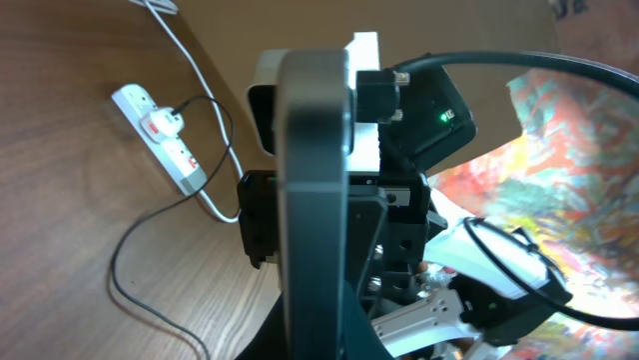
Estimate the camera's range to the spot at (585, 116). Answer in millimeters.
about 2376 mm
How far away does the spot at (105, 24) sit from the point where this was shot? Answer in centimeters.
about 57.1 cm
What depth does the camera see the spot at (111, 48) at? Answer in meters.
about 0.558 m
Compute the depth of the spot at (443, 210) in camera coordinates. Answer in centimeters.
about 31.2 cm
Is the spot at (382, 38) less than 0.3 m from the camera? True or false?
false
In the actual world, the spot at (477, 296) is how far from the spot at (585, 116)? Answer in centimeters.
about 271.2 cm
